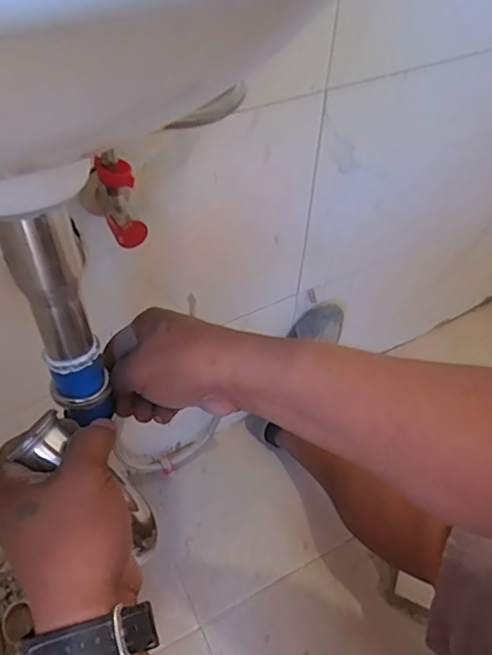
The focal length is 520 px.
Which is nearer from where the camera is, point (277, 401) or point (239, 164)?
point (277, 401)

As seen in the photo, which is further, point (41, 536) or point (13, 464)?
point (13, 464)

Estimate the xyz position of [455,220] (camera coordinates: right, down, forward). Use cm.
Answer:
(40.3, -20.7, 99.7)

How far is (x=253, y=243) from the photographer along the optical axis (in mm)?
642

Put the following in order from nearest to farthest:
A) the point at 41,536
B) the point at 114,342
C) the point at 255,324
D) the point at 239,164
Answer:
the point at 41,536, the point at 114,342, the point at 239,164, the point at 255,324

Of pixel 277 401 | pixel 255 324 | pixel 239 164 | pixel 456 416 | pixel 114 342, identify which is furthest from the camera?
pixel 255 324

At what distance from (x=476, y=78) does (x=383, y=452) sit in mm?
760

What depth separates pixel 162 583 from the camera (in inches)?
29.59

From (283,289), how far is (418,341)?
1.577ft

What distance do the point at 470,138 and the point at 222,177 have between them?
21.87 inches

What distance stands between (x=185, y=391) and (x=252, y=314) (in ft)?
1.331

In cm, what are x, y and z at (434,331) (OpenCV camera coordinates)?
(40.9, 0.9, 112.2)

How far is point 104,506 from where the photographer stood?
0.272 m

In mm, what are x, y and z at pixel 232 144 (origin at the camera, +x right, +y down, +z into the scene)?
(-13, -186, 528)

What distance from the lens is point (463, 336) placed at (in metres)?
1.118

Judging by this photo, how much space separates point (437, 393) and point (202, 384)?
0.462 feet

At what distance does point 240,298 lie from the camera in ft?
2.274

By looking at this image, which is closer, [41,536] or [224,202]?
[41,536]

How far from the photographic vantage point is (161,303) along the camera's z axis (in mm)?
620

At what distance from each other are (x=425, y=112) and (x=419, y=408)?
75.5cm

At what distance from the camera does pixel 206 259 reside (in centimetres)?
62.2

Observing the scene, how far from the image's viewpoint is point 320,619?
0.737 m

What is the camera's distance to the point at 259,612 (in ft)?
2.409
